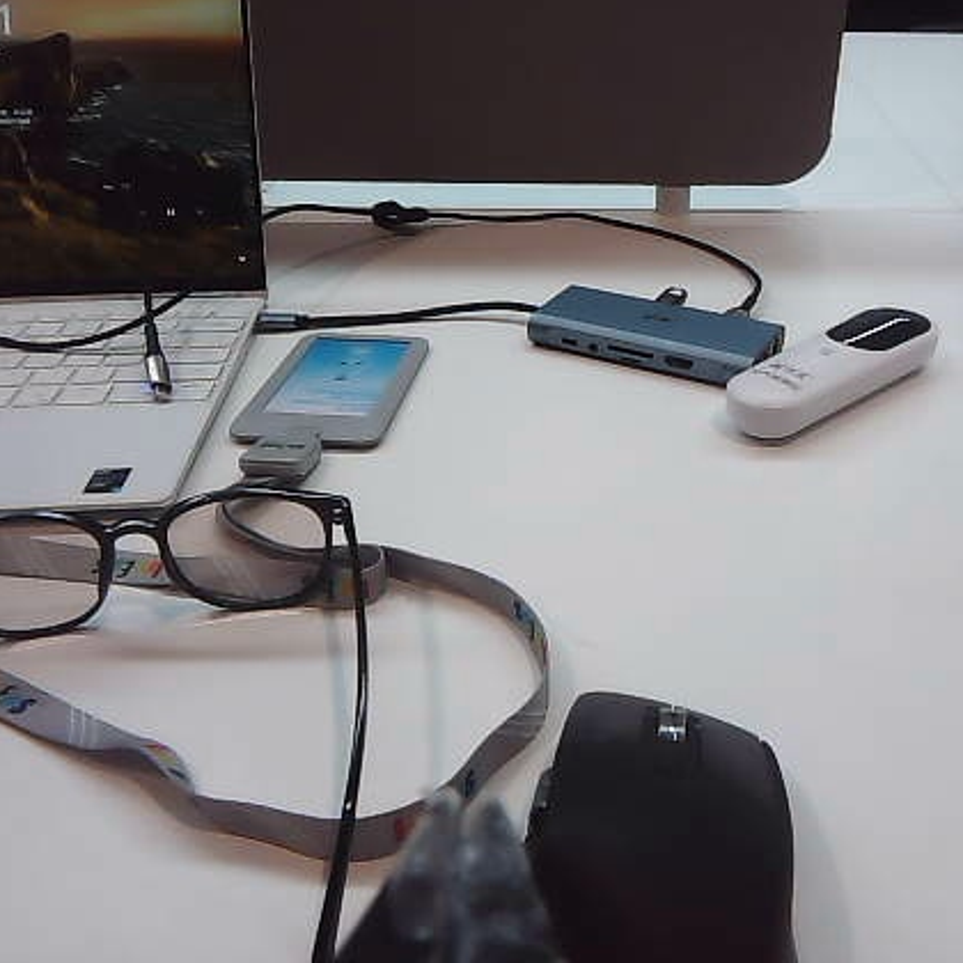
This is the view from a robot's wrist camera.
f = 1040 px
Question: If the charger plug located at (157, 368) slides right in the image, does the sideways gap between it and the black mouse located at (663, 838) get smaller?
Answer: yes

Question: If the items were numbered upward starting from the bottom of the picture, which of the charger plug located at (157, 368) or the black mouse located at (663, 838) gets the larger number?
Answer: the charger plug

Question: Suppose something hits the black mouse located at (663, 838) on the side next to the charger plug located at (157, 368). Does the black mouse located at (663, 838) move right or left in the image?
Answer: right

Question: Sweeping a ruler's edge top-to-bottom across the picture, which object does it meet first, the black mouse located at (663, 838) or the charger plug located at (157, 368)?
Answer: the charger plug

